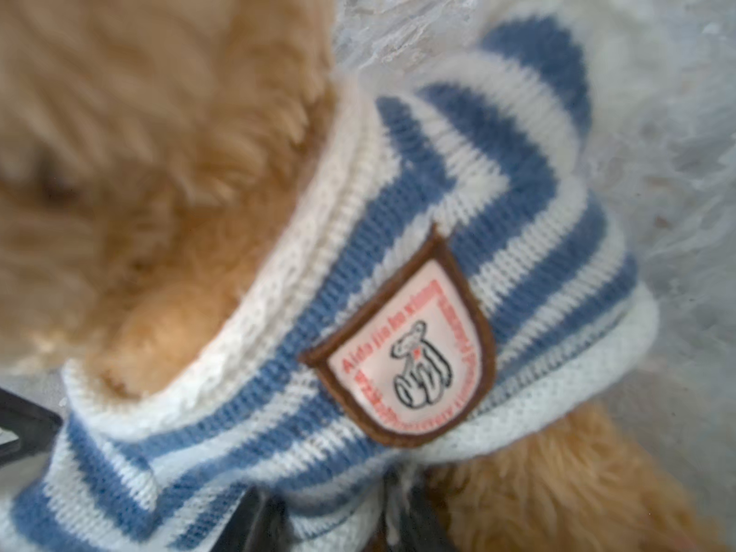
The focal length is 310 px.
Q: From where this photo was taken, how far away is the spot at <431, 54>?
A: ~20.3 centimeters
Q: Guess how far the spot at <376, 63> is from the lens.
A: ~21.5 centimeters
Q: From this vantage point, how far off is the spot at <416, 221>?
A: ~5.9 centimeters
